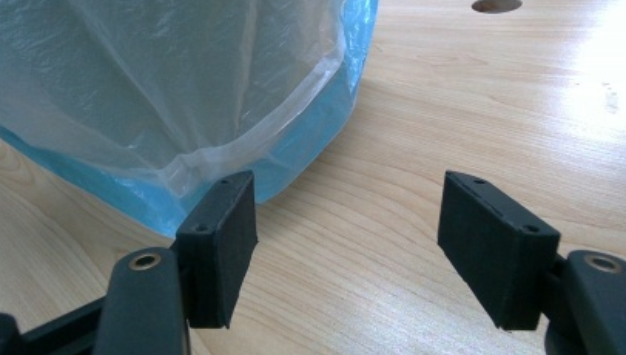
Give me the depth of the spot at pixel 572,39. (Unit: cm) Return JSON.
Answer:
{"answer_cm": 27.9}
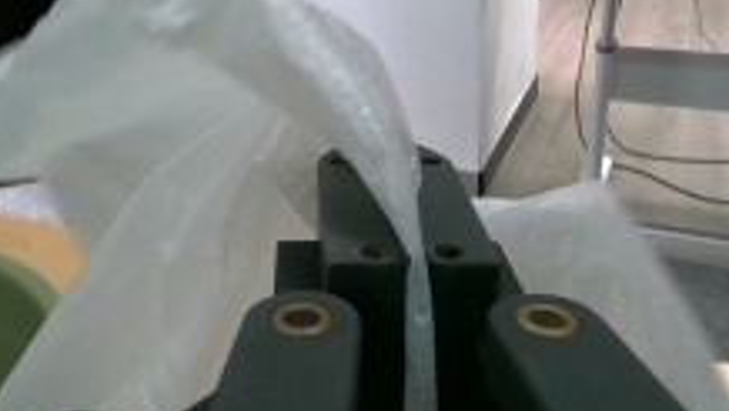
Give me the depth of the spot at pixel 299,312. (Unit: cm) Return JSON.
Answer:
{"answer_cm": 7.4}
